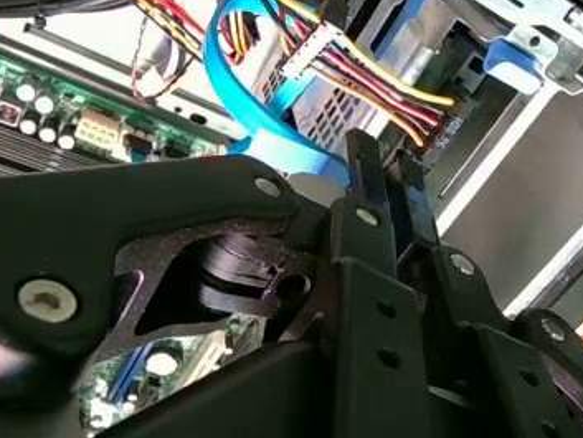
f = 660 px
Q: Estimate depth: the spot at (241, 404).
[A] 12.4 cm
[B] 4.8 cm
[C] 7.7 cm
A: C
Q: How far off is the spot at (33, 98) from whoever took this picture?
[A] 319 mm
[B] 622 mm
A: A
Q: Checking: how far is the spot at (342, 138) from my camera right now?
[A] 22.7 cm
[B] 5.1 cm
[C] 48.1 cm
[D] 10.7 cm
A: A
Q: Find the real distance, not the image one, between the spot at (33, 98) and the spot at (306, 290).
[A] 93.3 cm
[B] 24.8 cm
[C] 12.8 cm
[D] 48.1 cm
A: B
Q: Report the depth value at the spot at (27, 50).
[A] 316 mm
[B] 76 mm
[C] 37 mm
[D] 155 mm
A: A
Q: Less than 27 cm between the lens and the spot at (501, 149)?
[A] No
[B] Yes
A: B
